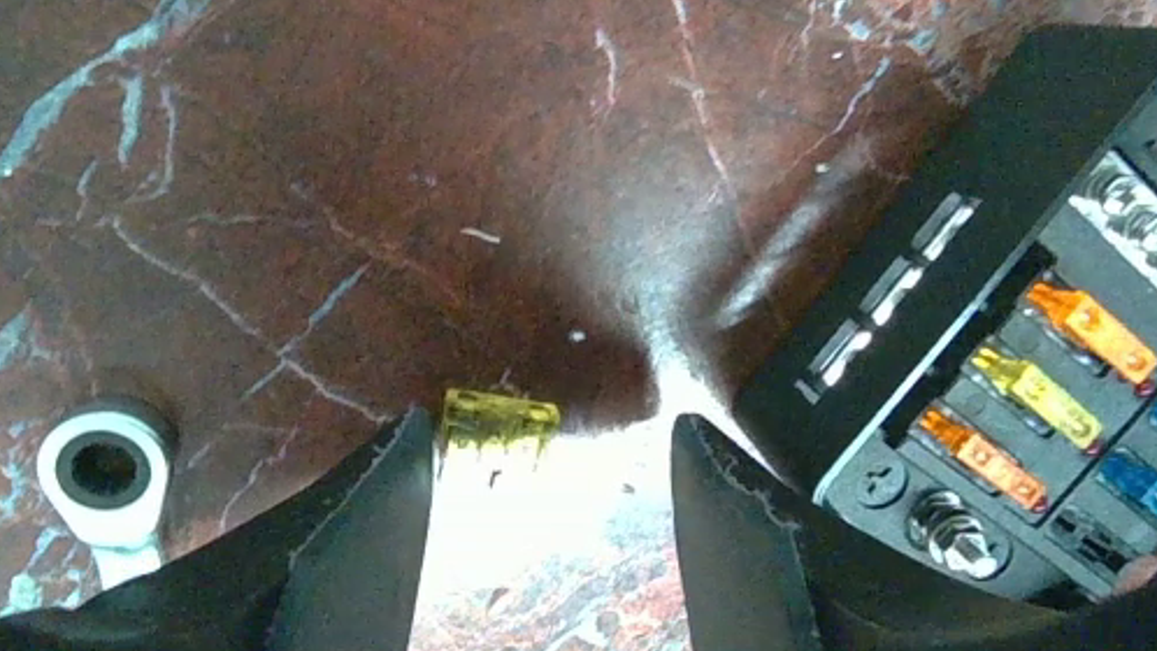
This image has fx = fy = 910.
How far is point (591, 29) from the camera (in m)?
0.135
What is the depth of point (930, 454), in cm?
14.0
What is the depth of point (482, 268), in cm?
14.4
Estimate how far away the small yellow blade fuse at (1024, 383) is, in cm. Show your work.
Physical size ~ 2.1 cm
Edges: (979, 351), (1099, 435)
Apparent size = sqrt((1099 - 979)**2 + (435 - 351)**2) = 146 px
Distance from the camera = focal length * physical size / apparent size = 910 * 2.1 / 146 = 13.1 cm
